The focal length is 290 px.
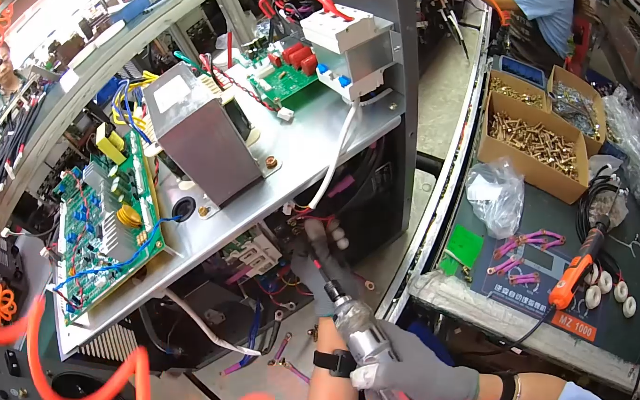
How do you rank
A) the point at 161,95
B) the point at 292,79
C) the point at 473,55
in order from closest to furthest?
1. the point at 161,95
2. the point at 292,79
3. the point at 473,55

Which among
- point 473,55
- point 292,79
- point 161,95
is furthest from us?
point 473,55

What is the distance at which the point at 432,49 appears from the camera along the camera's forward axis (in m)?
0.819

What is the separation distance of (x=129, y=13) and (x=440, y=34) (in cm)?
96.9

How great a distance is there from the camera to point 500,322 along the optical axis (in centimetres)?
37.7

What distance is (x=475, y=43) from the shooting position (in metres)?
0.792

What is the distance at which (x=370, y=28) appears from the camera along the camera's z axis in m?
0.212

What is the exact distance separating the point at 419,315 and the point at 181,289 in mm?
453

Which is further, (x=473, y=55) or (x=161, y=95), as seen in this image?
(x=473, y=55)

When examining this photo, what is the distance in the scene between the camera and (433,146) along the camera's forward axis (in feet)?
1.988

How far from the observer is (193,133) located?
0.641 ft

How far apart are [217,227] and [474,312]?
41.0cm

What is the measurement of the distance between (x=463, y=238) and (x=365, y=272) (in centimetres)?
18.8

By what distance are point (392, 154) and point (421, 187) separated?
0.213 m

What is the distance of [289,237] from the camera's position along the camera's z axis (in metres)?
0.392

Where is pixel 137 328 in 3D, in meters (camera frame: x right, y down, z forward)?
(-0.329, 0.235, 0.413)

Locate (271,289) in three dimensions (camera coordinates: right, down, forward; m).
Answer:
(-0.078, 0.147, 0.453)

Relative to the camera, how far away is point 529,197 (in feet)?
1.544

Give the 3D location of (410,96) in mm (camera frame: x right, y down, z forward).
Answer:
(90, -101, 261)

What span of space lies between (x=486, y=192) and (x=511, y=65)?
477 mm

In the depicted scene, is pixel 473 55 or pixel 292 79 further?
pixel 473 55

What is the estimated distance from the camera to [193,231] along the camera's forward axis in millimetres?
258
